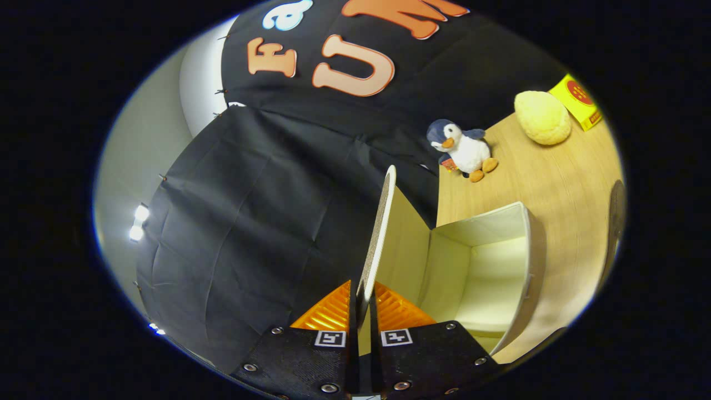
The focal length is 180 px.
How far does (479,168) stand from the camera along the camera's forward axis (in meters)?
0.45

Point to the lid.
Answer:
(382, 227)

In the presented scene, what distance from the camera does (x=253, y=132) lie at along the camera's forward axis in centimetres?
84.5

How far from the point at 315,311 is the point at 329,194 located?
0.79 m

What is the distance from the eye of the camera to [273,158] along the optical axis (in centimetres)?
85.0

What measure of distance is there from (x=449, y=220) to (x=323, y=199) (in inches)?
21.84

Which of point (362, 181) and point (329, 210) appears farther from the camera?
point (362, 181)

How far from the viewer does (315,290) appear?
675 mm

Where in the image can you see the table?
(561,177)

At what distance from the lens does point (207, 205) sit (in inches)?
25.80

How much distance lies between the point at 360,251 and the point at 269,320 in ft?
1.83

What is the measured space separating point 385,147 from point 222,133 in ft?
3.38

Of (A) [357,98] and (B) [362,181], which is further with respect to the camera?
(B) [362,181]

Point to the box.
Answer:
(488, 266)

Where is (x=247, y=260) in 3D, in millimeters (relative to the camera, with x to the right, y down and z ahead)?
(-483, 257, 635)

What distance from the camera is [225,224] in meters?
0.66

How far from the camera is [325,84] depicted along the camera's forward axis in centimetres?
62.7

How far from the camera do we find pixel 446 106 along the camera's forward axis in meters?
0.56

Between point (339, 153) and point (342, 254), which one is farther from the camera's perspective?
point (339, 153)

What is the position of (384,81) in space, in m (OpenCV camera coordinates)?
(0.090, -0.558, 0.539)
